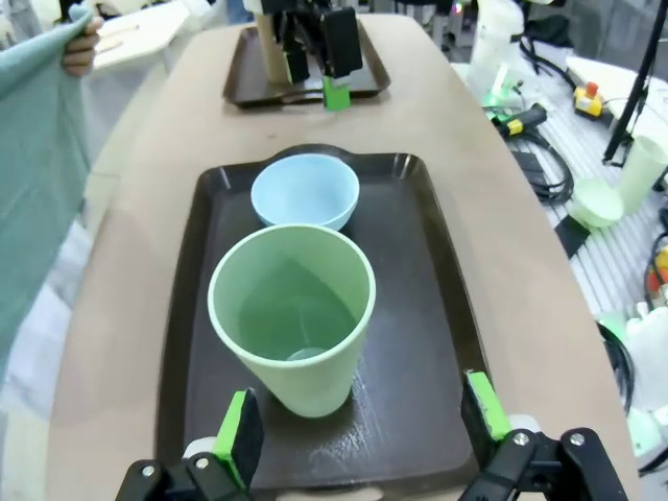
Question: the depth at the point at <325, 343>? (Unit: cm)
Answer: approximately 32.0 cm

Question: Which of the point at <568, 214> or the point at <366, 251> is the shorter distance from the camera?
Answer: the point at <366, 251>

Question: In this image, is the point at <64, 367> over 20 cm away from the camera? Reply YES or NO.
Answer: YES

Question: What distance is the point at <516, 108> from the camera at? (Unit: cm)
Answer: approximately 83.3 cm

Question: From the camera's point of view, is the point at <360, 264> or the point at <493, 331> farther away?
Answer: the point at <493, 331>

Question: I'm wondering how far the point at <366, 251> is from the point at <325, 343>. (Unit: cm)
Answer: approximately 12.7 cm

Question: Can you estimate how far the point at <360, 264> is from the point at <64, 367>? (Unit: cm)
Answer: approximately 35.5 cm

